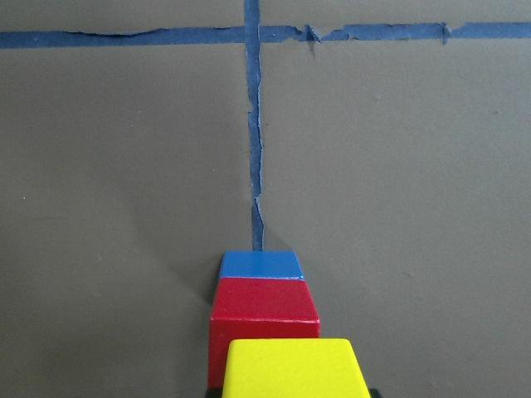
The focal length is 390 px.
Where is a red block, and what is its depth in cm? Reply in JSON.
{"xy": [263, 308], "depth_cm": 18.8}
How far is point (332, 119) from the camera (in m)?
0.256
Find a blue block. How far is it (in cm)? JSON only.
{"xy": [260, 263], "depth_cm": 24.5}
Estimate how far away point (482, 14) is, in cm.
24.8
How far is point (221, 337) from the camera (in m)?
0.180
